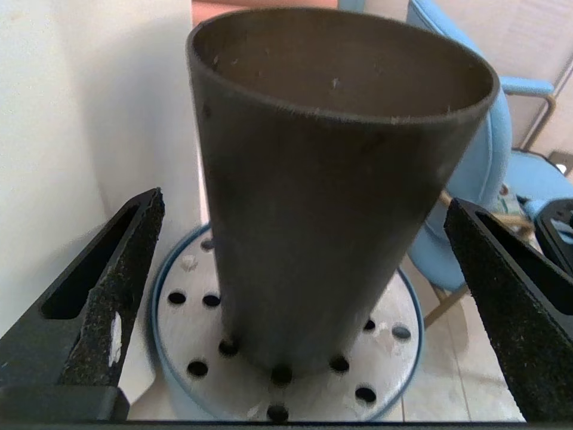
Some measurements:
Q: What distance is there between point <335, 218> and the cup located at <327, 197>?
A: 8 millimeters
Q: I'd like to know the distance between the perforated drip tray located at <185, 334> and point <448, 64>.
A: 145 millimeters
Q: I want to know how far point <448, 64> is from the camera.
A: 124 millimeters
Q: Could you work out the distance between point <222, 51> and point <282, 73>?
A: 26 millimeters
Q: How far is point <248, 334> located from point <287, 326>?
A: 21 millimeters
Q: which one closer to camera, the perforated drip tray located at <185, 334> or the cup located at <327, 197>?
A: the cup
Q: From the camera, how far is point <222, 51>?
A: 123 millimeters
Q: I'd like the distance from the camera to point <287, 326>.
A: 139 millimeters
